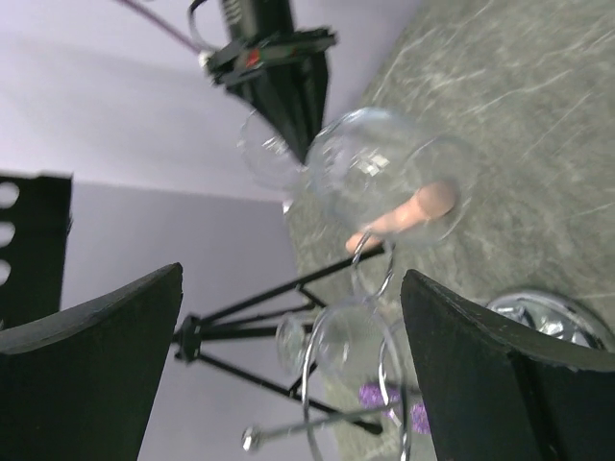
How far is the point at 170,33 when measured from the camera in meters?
0.56

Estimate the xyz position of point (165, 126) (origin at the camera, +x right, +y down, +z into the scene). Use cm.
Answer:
(-26.3, -19.9, 70.0)

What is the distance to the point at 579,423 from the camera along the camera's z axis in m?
0.06

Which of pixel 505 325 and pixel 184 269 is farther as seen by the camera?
pixel 184 269

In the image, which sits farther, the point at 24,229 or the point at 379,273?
the point at 379,273

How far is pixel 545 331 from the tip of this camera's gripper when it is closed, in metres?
0.32

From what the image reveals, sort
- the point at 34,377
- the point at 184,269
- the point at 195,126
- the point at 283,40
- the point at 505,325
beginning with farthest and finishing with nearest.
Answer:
the point at 184,269 > the point at 195,126 > the point at 283,40 > the point at 505,325 > the point at 34,377

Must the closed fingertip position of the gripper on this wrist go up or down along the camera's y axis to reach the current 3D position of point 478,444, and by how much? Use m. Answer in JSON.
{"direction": "down", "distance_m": 0.030}

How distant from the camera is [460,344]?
92 millimetres

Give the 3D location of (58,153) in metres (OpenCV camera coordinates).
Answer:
(-0.466, -0.150, 0.700)

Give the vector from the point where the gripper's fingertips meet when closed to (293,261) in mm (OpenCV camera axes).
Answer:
(-24, 51, 745)

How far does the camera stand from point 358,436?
2.059 ft

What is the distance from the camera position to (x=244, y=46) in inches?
10.62

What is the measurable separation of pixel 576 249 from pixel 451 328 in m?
0.33

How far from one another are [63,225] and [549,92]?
1.753ft

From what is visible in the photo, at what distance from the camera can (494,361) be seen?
7.6cm

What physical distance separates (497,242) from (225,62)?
0.34 m

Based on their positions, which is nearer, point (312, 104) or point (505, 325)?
point (505, 325)

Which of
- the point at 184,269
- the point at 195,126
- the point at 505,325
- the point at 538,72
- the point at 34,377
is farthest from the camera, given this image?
the point at 184,269

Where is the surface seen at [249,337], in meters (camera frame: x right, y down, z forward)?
(-0.085, 0.156, 0.562)

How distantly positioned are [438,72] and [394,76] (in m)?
0.10

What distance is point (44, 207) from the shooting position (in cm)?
41.3

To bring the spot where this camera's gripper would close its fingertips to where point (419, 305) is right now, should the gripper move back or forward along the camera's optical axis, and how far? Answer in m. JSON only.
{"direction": "back", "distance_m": 0.023}

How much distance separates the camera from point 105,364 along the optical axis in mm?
94

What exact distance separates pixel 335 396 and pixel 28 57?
746mm

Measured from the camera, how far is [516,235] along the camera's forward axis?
0.40 meters

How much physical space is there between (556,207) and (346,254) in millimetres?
379
